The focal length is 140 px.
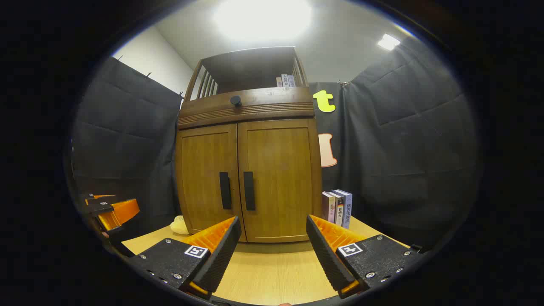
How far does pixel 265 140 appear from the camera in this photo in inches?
17.34

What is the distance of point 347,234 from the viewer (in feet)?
0.28

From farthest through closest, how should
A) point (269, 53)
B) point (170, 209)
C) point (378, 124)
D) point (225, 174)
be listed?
point (170, 209) → point (378, 124) → point (269, 53) → point (225, 174)

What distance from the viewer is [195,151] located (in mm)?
441

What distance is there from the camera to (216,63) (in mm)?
578

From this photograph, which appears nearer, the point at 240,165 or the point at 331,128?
the point at 240,165

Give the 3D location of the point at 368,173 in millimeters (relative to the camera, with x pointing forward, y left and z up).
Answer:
(779, -672, -136)

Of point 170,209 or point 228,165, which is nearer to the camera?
point 228,165

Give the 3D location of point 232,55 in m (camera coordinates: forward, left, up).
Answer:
(0.539, 0.228, 0.641)

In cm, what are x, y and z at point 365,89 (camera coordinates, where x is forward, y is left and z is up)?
(77.2, -73.7, 59.6)

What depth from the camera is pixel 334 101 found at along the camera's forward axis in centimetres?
112.5

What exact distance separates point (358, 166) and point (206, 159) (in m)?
0.99

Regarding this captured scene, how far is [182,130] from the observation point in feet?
1.47

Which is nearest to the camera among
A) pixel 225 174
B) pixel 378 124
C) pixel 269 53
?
pixel 225 174

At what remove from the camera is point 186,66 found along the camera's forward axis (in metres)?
1.18

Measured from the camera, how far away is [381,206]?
62.2 centimetres

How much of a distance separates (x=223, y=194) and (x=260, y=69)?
825mm

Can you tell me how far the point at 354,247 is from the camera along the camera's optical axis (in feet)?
0.20

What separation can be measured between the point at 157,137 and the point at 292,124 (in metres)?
1.09

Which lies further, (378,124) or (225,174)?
(378,124)

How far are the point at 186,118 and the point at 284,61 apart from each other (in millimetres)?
650

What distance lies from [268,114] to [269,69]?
0.53 metres

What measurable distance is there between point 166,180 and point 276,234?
1029mm
